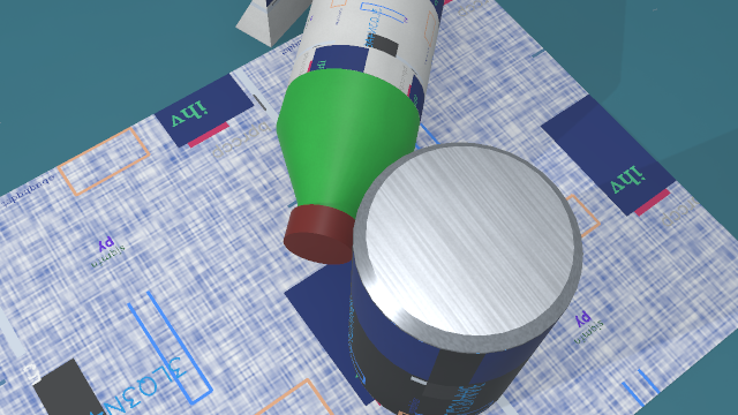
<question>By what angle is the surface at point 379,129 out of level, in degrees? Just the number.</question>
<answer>43</answer>
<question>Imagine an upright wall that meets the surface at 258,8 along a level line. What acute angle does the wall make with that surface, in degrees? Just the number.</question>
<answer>0</answer>
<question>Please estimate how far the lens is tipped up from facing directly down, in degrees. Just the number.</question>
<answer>27</answer>
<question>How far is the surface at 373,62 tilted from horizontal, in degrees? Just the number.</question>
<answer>14</answer>
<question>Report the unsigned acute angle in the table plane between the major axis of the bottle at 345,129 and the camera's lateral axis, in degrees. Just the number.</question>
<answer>79</answer>
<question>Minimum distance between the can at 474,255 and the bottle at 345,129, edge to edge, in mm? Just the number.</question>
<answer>7</answer>
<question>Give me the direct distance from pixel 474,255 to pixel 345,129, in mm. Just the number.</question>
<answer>103</answer>
